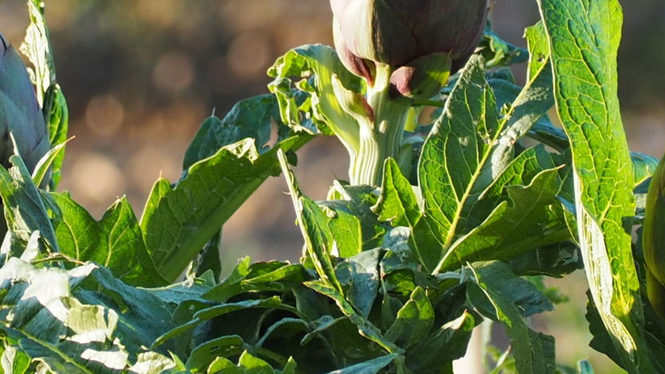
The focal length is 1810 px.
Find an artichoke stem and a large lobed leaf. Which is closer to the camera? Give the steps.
Artichoke stem: at (379, 132), depth ≈ 91.5 cm
Large lobed leaf: at (594, 136), depth ≈ 76.9 cm
Depths: 76.9 < 91.5
Closer: large lobed leaf
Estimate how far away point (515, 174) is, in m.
0.835
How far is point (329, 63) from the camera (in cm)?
92.4
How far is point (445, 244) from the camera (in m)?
0.842
